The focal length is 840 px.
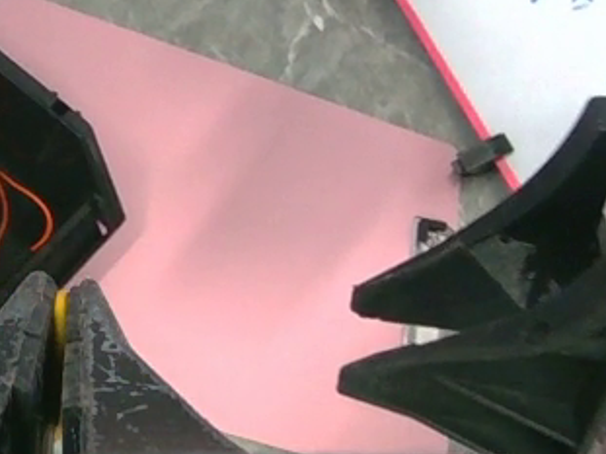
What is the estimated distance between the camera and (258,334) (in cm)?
46.8

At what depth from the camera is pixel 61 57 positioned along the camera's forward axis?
1.542 feet

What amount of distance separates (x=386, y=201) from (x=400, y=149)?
4.0 centimetres

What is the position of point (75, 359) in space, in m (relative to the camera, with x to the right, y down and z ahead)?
(-0.028, 0.016, 0.100)

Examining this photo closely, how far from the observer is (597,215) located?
31.6 cm

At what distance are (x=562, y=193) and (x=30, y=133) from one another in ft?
0.757

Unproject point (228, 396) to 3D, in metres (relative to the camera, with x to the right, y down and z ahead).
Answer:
(-0.040, 0.089, 0.448)

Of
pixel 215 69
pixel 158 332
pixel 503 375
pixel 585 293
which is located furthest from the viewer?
pixel 215 69

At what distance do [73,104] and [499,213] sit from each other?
0.816 ft

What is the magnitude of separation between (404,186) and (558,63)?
112mm

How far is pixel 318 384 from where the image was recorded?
0.475 meters

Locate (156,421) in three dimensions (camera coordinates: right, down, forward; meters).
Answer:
(-0.015, 0.019, 0.083)

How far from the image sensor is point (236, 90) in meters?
0.517

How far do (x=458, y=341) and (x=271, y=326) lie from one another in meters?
0.189

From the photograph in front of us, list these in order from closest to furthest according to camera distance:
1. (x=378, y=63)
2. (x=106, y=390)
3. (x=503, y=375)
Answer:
1. (x=106, y=390)
2. (x=503, y=375)
3. (x=378, y=63)

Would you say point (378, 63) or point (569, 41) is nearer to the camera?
point (569, 41)

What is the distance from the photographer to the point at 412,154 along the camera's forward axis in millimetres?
560

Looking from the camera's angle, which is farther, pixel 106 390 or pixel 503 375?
pixel 503 375

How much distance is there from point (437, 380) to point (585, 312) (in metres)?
0.061

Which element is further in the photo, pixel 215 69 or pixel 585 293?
pixel 215 69

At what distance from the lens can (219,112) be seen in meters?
0.507

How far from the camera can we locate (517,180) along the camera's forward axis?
1.782ft

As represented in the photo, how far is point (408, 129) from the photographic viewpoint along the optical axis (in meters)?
0.568
